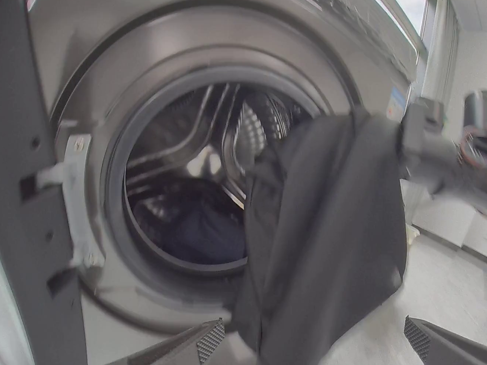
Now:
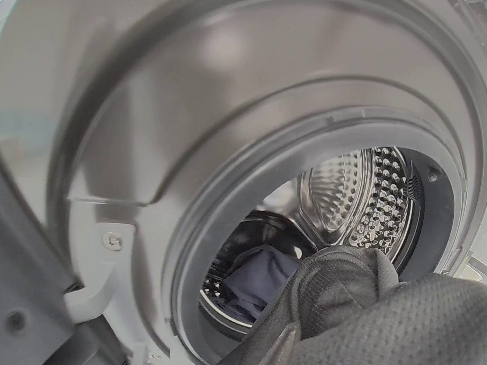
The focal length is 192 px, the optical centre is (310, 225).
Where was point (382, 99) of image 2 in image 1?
[227, 57]
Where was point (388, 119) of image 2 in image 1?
[231, 66]
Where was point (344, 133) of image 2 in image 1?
[200, 76]
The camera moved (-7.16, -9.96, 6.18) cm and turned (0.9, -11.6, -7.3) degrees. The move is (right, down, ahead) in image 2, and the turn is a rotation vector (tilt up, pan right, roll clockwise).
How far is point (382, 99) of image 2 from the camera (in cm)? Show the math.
In image 1: (227, 57)
Lens distortion: too large to triangulate
Estimated depth ≈ 9.6 cm
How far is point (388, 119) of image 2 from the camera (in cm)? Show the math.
In image 1: (231, 66)
Lens distortion: too large to triangulate
Estimated depth ≈ 9.9 cm
